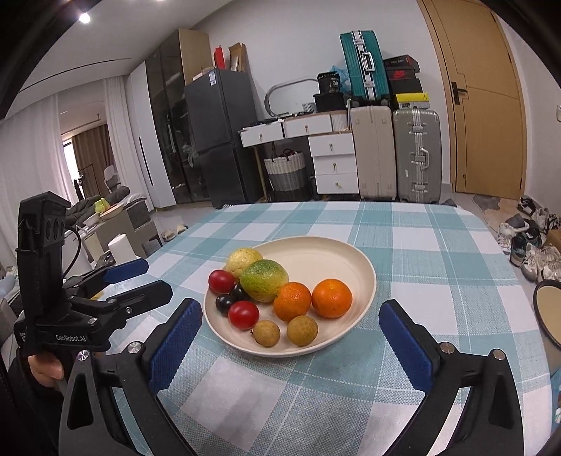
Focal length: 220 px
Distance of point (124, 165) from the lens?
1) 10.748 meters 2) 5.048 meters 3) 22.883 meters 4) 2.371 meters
4
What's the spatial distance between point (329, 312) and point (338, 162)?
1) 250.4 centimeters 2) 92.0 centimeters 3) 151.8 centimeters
3
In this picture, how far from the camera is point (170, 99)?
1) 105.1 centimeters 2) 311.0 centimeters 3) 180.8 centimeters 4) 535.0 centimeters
3
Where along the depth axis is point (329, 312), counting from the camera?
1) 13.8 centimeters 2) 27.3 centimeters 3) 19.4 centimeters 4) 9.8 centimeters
3
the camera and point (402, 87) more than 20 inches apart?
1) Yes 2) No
1
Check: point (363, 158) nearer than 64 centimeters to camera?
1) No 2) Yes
1
